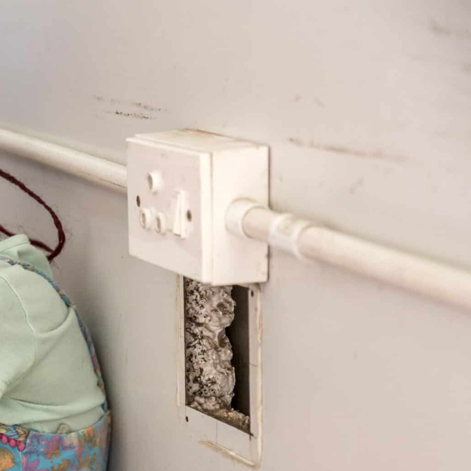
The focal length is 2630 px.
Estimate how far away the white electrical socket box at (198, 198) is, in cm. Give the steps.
Endpoints: (199, 131), (199, 282)
Actual span ≈ 11.5 cm
Apparent span = 282 − 131 = 151 px
Depth = focal length × actual span ÷ apparent span = 2630 × 11.5 ÷ 151 = 200.3 cm
